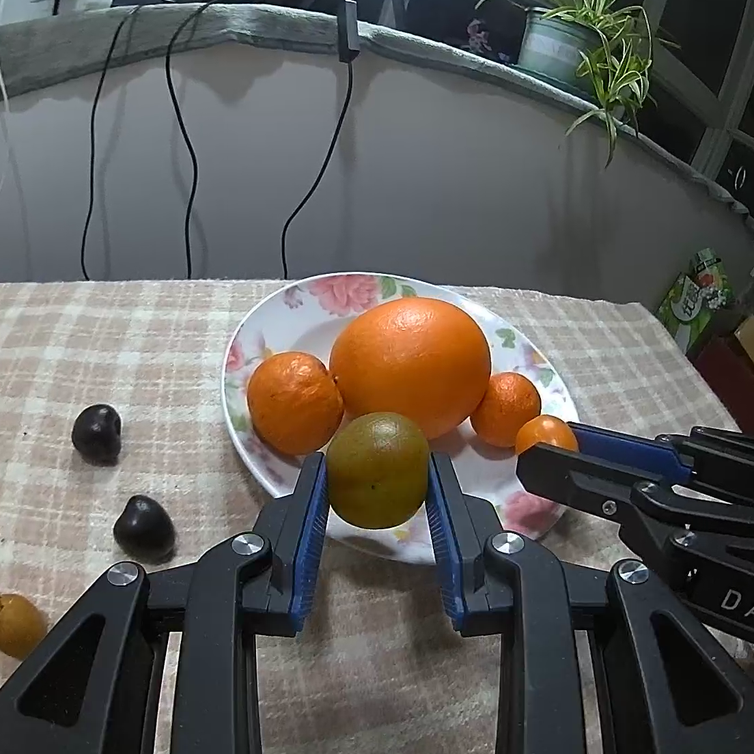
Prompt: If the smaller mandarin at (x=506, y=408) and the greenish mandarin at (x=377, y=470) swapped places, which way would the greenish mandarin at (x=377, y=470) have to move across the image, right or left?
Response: right

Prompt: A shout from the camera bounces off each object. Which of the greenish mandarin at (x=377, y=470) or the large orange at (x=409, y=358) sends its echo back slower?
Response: the large orange

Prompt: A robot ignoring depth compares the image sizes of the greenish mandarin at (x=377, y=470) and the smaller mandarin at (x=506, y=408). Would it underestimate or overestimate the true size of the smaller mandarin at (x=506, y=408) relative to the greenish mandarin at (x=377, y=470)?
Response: underestimate

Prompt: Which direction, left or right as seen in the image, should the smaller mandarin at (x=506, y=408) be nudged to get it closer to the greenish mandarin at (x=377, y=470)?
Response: left

